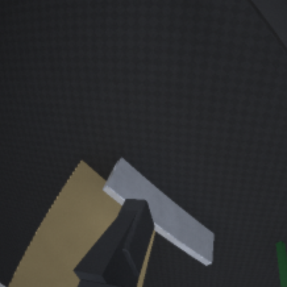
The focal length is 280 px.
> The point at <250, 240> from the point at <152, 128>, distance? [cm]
approx. 92.7 cm
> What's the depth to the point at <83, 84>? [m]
approx. 1.285 m
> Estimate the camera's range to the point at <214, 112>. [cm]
approx. 117.4 cm
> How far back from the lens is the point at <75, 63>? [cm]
approx. 123.9 cm
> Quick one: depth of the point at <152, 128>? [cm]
approx. 130.6 cm
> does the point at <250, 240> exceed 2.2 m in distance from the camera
no
